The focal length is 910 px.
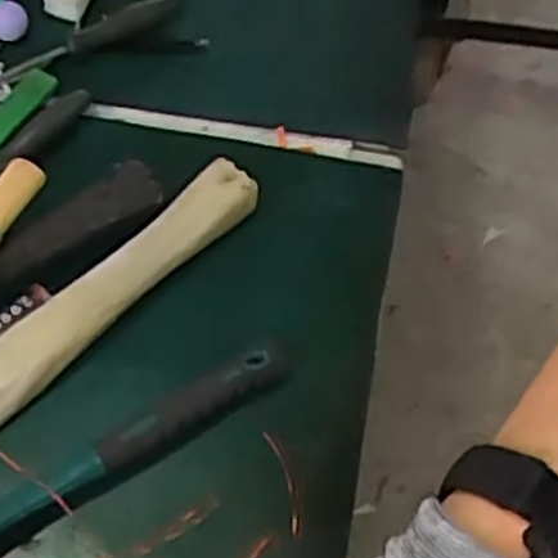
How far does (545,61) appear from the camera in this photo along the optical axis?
1.673 metres

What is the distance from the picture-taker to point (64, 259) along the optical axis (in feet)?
2.019

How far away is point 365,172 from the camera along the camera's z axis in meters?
0.692

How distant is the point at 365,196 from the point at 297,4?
21.3 centimetres

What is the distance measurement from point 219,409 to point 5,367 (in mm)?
139

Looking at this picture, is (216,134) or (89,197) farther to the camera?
(216,134)

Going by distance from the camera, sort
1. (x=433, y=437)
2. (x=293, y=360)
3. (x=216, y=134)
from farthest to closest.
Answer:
(x=433, y=437), (x=216, y=134), (x=293, y=360)

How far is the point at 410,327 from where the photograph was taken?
57.73 inches

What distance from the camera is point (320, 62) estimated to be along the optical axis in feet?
2.554

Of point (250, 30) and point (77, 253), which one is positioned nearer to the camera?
point (77, 253)

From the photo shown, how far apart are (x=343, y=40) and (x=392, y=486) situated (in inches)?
29.72

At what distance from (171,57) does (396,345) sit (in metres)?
0.802

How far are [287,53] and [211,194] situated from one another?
0.197 m

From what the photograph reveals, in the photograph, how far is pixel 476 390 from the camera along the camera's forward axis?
1.466 metres

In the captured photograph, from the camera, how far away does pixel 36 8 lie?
723 millimetres

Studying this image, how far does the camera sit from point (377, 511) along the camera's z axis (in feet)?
4.275

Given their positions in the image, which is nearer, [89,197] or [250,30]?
[89,197]

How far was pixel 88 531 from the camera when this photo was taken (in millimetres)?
542

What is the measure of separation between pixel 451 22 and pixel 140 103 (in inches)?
37.58

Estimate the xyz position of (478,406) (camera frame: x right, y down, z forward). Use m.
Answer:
(0.310, 0.204, 1.460)

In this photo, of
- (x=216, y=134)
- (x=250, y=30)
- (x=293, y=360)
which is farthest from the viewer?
(x=250, y=30)

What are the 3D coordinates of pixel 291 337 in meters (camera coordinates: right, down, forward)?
(0.007, 0.040, 0.619)

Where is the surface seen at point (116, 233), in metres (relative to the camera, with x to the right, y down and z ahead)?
(-0.113, -0.031, 0.623)
